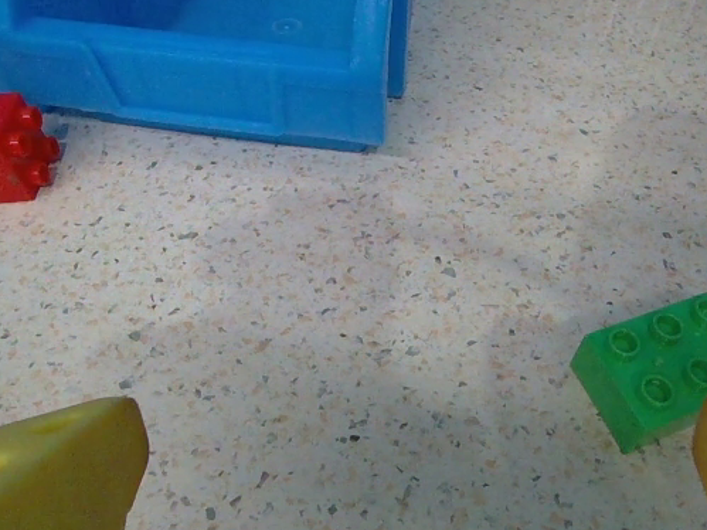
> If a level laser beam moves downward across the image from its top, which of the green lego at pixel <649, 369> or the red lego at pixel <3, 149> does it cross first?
the red lego
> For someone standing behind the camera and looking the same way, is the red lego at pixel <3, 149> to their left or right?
left
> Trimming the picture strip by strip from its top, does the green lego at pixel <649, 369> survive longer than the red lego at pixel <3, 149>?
yes
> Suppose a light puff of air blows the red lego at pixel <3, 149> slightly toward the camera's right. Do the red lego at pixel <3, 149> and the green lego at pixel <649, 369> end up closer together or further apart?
closer together
